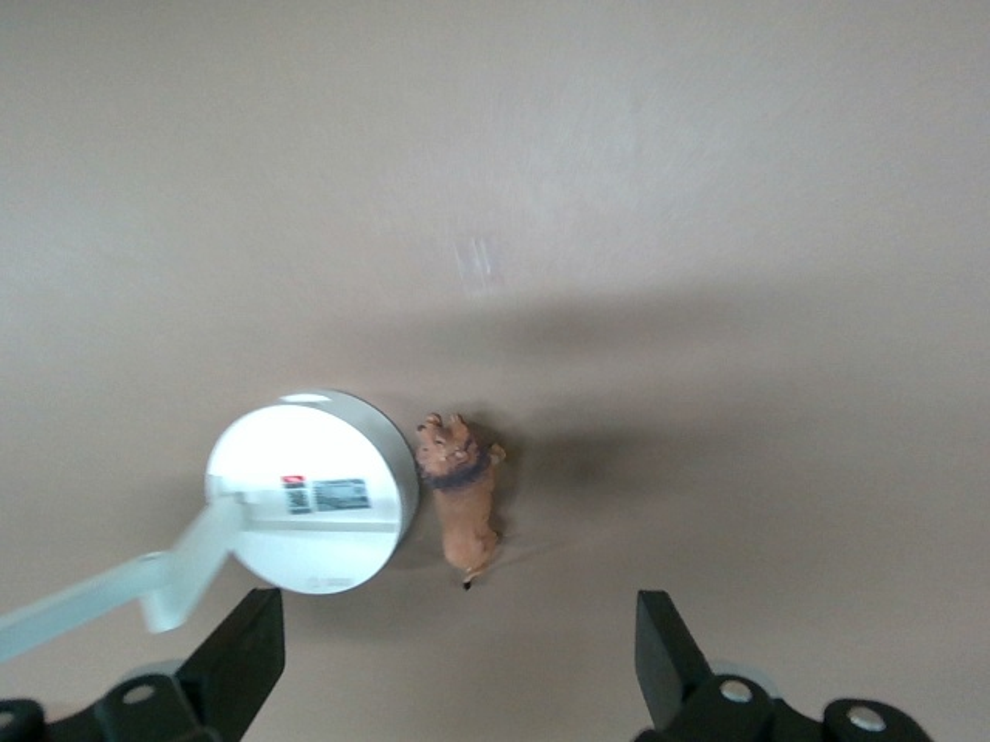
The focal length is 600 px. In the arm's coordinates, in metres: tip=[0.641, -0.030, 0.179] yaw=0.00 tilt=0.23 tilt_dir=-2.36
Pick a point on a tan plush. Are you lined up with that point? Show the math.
Tan plush: at (455, 464)
Going straight down, the gripper lands at: (534, 406)
Error right in the image ≈ -0.029 m
Error up in the image ≈ -0.007 m
Image right, in the arm's axes = (cos(yaw), sin(yaw)) = (cos(0.00), sin(0.00)) = (1.000, 0.000)
Image up, in the arm's axes = (-sin(yaw), cos(yaw)) = (0.000, 1.000)
Move = error right × image right + error up × image up = -0.029 × (1.000, 0.000) + (-0.007) × (0.000, 1.000) = (-0.029, -0.007) m
Target = tip + move = (0.641, -0.030) + (-0.029, -0.007) = (0.612, -0.037) m
Distance to move = √((-0.029)² + (-0.007)²) = 0.030 m
Lined up (within 0.02 m)? 0.030 ≥ 0.02, so no
